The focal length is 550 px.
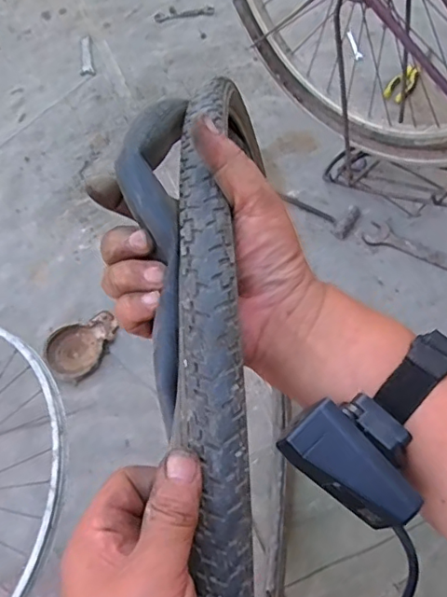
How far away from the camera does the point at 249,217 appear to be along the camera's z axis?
30.2 cm

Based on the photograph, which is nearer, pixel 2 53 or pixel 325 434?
pixel 325 434

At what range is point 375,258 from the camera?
3.332 feet

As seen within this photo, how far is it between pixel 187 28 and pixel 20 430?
3.418 feet

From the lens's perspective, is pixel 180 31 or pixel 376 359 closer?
pixel 376 359

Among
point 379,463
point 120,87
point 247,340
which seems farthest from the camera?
point 120,87

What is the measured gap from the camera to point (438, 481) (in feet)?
0.863

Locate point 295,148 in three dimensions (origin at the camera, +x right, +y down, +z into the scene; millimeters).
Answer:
(155, -319, 1176)

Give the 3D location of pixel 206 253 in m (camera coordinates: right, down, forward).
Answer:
(-0.009, -0.023, 0.286)

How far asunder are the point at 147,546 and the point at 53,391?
63.6 centimetres

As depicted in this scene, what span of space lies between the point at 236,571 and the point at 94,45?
138.7cm

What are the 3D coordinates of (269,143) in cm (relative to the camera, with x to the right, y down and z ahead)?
(10.1, -33.6, 119.7)

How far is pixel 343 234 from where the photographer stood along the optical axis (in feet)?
3.448

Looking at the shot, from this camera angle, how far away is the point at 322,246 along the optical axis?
3.483 ft

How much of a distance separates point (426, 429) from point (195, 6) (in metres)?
1.430

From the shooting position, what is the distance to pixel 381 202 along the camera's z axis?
3.498 ft

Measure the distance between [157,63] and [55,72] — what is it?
24.8 cm

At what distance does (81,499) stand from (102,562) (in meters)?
0.656

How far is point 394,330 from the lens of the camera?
0.972 ft

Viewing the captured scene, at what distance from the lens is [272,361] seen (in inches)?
12.38

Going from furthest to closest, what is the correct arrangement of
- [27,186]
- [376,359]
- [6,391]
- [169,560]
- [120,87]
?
[120,87] → [27,186] → [6,391] → [376,359] → [169,560]

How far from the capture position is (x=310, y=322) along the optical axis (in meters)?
0.307

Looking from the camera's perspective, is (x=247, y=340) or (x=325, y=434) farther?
(x=247, y=340)
